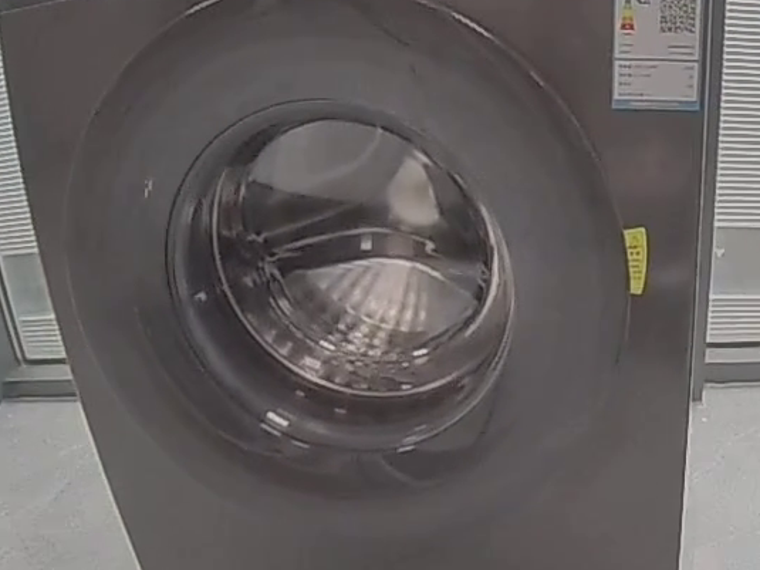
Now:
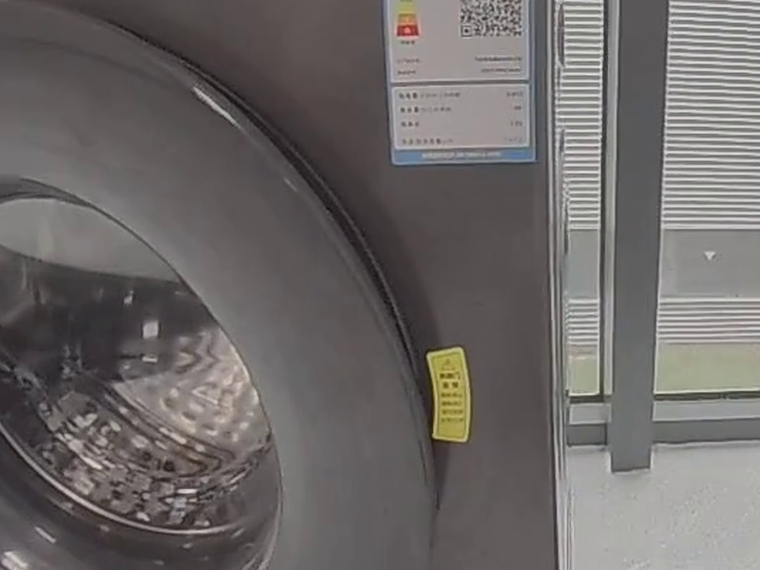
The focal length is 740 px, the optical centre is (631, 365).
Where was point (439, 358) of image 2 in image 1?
[631, 234]
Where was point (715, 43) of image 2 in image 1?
[757, 43]
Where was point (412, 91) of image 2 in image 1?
[627, 63]
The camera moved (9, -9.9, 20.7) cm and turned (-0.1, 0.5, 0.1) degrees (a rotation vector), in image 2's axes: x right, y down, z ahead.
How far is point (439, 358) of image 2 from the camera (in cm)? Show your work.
Match in image 1: (631, 234)
Lens distortion: small
Without the rotation = (631, 234) rotated by (0.1, -0.5, -0.1) degrees = (624, 233)
Disparity in x = 624 - 439 = 185 px
Pixels from centre = 624 - 631 = -7 px
Depth = (focal length × move right - pixels from centre × move ahead) / disparity = (740 × 9 - (-7) × 20.7) / 185 = (6660 - (-144.9)) / 185 = 6804.9 / 185 = 36.8 cm
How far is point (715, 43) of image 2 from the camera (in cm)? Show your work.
Match in image 1: (757, 43)
Lens distortion: too large to triangulate
Estimated depth ≈ 105.4 cm
